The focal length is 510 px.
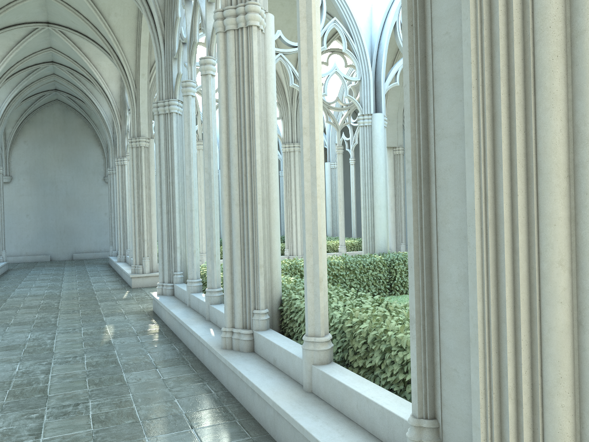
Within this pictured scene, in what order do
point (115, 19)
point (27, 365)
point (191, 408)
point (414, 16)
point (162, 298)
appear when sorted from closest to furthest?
point (414, 16) < point (191, 408) < point (27, 365) < point (162, 298) < point (115, 19)

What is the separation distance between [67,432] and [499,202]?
4054 millimetres

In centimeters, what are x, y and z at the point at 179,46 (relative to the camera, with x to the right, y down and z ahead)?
(-206, -313, 915)

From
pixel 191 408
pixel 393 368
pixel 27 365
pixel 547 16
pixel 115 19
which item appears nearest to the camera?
pixel 547 16

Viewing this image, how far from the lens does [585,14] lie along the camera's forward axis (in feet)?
6.27

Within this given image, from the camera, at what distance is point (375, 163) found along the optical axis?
1150 centimetres

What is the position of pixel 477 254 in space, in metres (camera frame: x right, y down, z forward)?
(0.74, 0.14, 2.05)

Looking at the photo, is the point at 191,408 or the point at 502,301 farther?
the point at 191,408

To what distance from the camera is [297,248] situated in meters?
15.8

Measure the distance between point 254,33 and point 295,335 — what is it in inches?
128

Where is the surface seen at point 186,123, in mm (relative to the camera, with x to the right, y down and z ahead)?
(-1770, -1600, 8370)

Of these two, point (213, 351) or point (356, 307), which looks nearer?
point (356, 307)

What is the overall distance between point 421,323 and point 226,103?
12.7 ft

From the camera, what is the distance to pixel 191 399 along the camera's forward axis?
5.06m

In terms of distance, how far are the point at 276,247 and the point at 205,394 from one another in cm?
172

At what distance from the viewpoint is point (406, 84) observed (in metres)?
2.44

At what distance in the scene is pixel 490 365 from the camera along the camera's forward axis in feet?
6.72

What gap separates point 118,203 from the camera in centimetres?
1824

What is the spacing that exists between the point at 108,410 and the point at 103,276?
12.9m

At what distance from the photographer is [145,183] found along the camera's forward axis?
13924 mm

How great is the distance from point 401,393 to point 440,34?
2.56 meters

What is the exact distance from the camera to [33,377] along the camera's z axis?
5.95 metres

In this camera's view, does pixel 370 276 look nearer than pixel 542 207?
No
